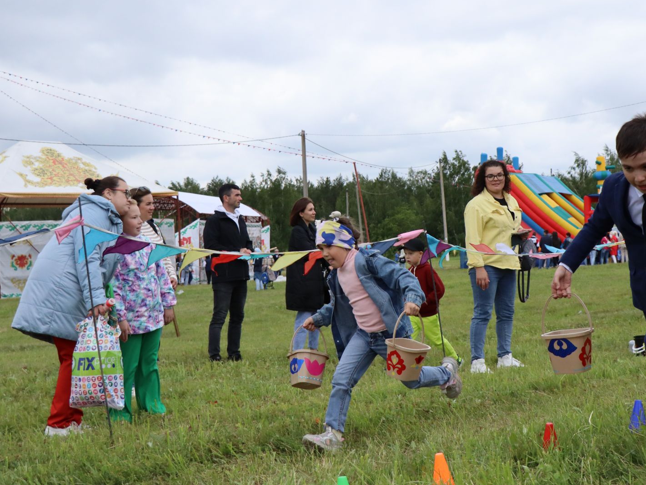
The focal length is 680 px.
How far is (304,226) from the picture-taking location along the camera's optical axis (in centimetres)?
796

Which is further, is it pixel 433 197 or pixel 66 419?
pixel 433 197

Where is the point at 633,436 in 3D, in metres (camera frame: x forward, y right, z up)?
(3.58, 1.67, -1.04)

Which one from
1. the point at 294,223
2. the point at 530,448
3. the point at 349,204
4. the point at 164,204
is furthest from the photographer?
the point at 349,204

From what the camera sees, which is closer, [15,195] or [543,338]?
[543,338]

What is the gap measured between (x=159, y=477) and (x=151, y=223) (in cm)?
391

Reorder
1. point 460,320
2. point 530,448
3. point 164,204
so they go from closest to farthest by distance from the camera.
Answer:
1. point 530,448
2. point 460,320
3. point 164,204

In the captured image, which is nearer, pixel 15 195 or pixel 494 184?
pixel 494 184

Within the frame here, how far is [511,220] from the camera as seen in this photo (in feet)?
22.0

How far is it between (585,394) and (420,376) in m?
1.47

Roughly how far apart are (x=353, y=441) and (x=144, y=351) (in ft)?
6.65

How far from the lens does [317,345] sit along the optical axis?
818 cm

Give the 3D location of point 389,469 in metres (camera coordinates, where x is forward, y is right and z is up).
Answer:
(3.75, 0.37, -1.26)

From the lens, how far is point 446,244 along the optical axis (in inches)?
287

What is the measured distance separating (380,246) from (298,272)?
6.36ft

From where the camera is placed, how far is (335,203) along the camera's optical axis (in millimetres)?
77311

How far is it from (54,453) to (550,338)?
316 cm

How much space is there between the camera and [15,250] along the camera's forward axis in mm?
23721

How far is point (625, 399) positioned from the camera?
15.4ft

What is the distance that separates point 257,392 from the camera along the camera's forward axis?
20.0ft

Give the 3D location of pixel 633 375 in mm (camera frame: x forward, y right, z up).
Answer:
(5699, 2656, -1134)

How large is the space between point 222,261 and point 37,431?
8.81ft

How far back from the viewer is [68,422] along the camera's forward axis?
5.11 meters
